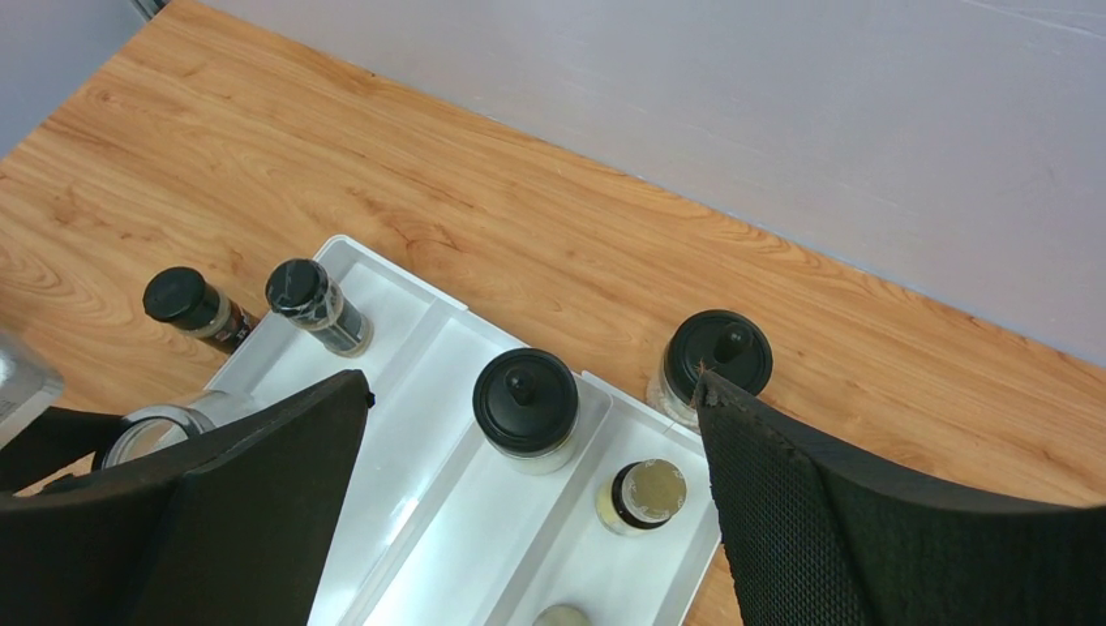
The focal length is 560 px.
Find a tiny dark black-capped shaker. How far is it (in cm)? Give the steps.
Pixel: (185, 303)
Opposite edges: (149, 282), (249, 332)
Apparent span = √((249 − 149)² + (332 − 282)²) = 112 px
Real span ≈ 7.5 cm
Distance = focal length × real span ÷ apparent span = 560 × 7.5 ÷ 112 = 37.5 cm
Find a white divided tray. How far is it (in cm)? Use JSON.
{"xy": [474, 541], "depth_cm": 40.2}
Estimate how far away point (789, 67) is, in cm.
34.9
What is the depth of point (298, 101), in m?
0.571
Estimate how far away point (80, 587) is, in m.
0.062
